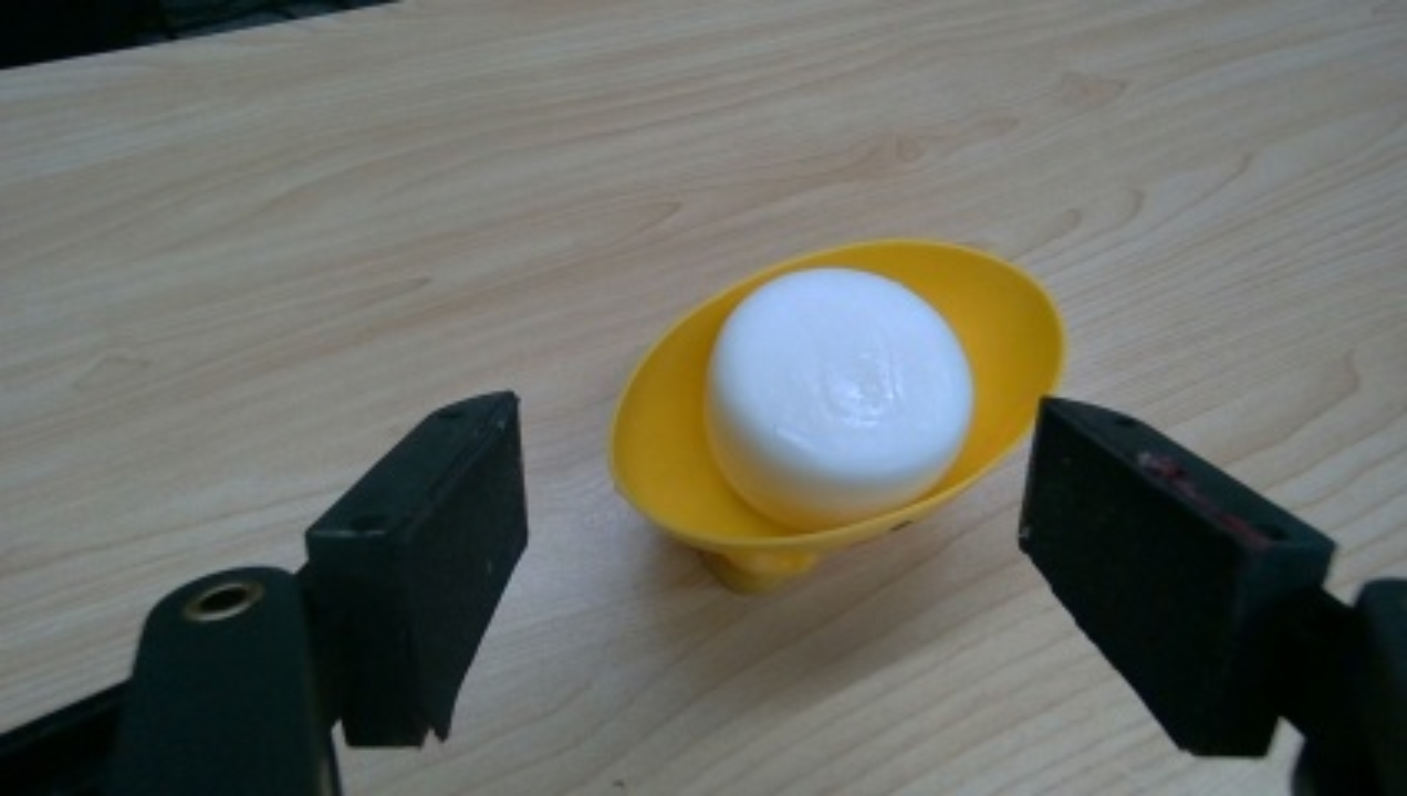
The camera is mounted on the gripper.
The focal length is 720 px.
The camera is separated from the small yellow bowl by 20.4cm.
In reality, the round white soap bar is 6.2cm wide.
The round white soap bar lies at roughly 16.9cm from the camera.
